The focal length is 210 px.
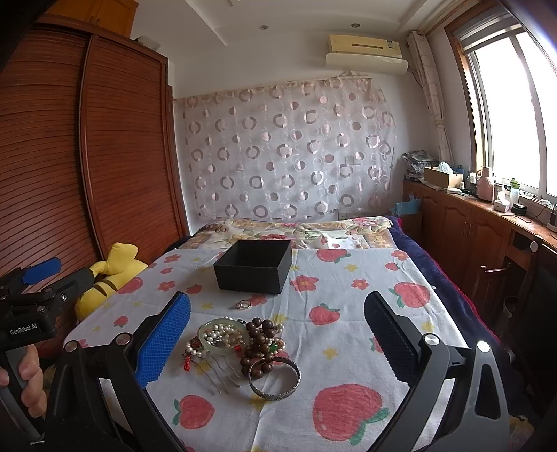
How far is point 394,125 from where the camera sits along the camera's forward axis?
71.09 inches

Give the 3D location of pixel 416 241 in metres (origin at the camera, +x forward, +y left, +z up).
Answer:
(1.703, -1.293, -0.061)

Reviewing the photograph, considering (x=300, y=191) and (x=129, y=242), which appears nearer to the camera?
(x=129, y=242)

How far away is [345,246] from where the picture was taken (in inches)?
45.68

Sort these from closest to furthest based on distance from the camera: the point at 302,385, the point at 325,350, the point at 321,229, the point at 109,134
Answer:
the point at 302,385 < the point at 325,350 < the point at 109,134 < the point at 321,229

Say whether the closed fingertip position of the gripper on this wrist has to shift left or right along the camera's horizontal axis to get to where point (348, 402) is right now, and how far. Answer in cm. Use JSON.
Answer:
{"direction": "right", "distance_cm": 7.7}

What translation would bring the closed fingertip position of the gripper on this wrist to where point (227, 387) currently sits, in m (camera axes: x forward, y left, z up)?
(0.074, 0.061, -0.147)

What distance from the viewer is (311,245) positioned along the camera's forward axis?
1198 millimetres

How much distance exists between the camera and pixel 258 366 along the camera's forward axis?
22.5 cm

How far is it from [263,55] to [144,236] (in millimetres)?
2138

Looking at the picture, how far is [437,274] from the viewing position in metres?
0.751

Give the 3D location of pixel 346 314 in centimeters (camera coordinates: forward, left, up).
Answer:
(31.0, -10.9, -12.7)

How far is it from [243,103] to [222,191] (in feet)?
3.270

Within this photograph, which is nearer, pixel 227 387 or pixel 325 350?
pixel 227 387

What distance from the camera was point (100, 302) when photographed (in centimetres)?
49.5

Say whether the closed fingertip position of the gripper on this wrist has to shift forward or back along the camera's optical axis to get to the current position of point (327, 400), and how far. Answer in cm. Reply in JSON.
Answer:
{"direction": "forward", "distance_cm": 4.9}

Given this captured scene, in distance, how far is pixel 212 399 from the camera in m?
0.186

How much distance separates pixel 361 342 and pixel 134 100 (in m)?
1.452

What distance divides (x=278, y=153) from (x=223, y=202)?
0.825 metres

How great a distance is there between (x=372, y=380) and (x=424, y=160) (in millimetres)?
2233

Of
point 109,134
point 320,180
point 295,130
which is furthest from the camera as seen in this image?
point 320,180

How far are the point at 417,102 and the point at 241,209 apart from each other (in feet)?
7.837

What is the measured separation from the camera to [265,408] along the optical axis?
0.176m

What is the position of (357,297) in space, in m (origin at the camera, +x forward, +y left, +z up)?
(0.347, -0.141, -0.111)

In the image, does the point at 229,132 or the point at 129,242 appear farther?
the point at 229,132

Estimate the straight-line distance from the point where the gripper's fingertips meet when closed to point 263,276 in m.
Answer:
0.247

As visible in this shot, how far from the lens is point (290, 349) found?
260 millimetres
